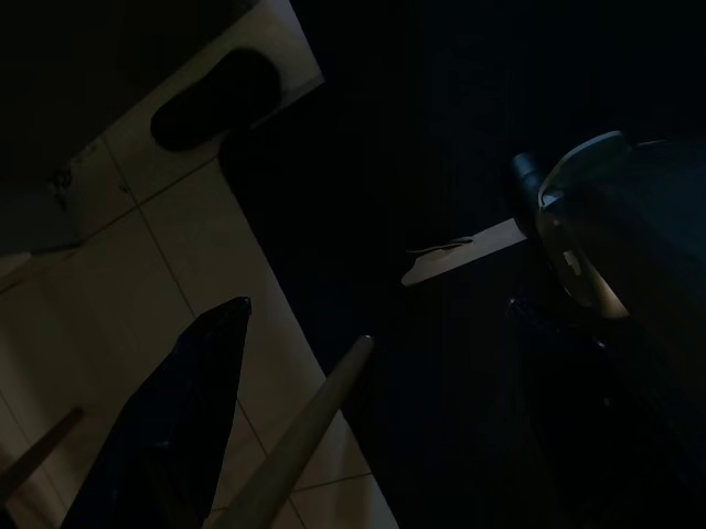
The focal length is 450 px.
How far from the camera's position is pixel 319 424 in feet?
1.666

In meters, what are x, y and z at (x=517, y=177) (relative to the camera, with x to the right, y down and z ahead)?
(0.193, -0.101, 0.538)

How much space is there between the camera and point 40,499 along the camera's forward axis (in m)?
1.019

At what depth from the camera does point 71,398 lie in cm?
90.6

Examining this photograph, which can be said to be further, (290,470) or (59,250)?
(59,250)

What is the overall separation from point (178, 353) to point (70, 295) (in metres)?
0.909

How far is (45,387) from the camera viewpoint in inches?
36.36

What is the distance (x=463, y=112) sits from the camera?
0.548 m

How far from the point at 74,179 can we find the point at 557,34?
2.485ft

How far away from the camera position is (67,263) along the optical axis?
817 mm

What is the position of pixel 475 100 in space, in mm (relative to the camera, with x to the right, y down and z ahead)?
(144, -195, 541)

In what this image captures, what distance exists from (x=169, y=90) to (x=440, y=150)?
15.75 inches

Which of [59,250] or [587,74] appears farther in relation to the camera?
[59,250]

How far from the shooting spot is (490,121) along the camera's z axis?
0.541 meters

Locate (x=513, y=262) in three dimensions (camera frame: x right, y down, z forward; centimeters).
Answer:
(19.8, 0.1, 56.7)

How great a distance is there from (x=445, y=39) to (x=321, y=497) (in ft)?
2.429

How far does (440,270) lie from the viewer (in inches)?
23.56

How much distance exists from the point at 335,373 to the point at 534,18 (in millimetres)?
489

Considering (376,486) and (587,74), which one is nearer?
(587,74)

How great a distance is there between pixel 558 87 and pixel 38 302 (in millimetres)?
968

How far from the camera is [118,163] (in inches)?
28.26
